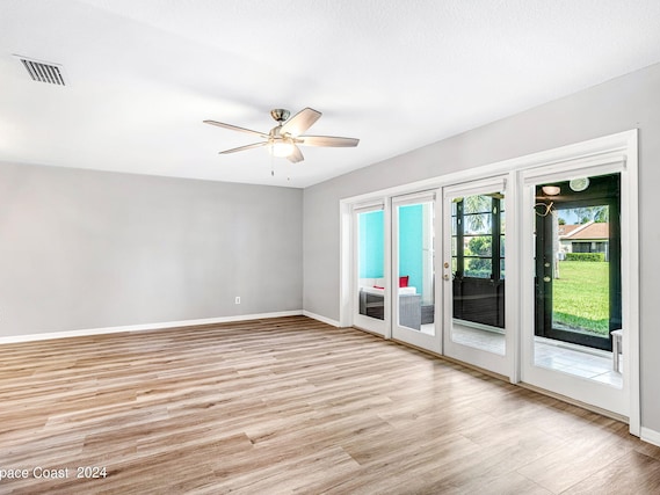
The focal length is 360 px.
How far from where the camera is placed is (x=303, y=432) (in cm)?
260

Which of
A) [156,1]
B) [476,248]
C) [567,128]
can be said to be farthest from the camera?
[476,248]

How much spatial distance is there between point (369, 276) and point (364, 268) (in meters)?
0.17

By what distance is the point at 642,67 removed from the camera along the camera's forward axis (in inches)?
103

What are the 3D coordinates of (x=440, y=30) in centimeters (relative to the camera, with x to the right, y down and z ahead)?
(64, -127, 214)

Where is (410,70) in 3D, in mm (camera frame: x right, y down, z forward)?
(570, -1274, 2606)

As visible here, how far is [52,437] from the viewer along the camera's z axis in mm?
2461

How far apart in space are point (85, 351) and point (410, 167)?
4886 mm

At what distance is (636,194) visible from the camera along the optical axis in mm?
2653

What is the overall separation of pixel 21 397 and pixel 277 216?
476 cm

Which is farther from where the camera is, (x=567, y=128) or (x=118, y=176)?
(x=118, y=176)

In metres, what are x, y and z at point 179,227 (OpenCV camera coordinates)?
(-2.65, -0.35, 6.18)

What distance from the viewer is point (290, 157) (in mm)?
3647

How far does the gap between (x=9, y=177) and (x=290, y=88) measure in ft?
16.0

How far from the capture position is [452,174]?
4113mm

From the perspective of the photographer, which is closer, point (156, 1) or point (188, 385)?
point (156, 1)

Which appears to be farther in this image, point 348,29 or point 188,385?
point 188,385

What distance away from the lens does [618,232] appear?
2.98 m

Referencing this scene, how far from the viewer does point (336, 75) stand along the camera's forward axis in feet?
8.72

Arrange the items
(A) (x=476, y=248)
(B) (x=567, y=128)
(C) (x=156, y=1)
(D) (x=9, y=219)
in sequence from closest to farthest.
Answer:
(C) (x=156, y=1)
(B) (x=567, y=128)
(A) (x=476, y=248)
(D) (x=9, y=219)

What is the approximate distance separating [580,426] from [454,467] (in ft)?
4.04

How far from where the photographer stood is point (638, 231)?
2.65m

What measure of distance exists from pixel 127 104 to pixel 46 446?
2718 millimetres
